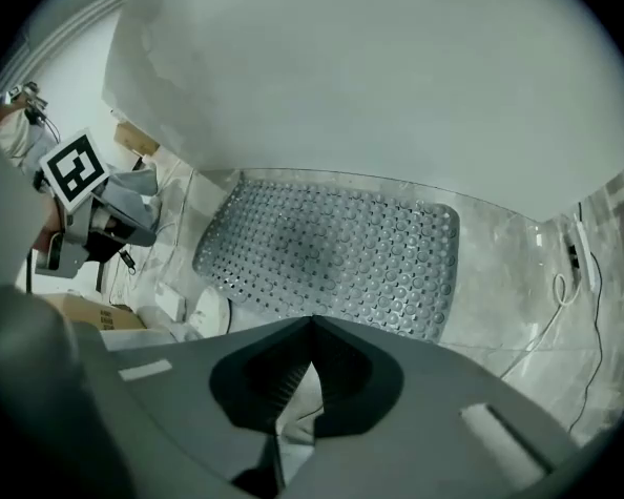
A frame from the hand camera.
Input: Estimate how far pixel column 365, row 224 lies from pixel column 437, row 296 in the physical scene.
Output: 20.8 cm.
Input: I'd like the distance from the camera to pixel column 283, row 106.
Output: 23.9 cm.
Input: Would you say pixel column 240, row 162 or pixel column 437, row 296 is farther from the camera?
Output: Pixel column 240, row 162.
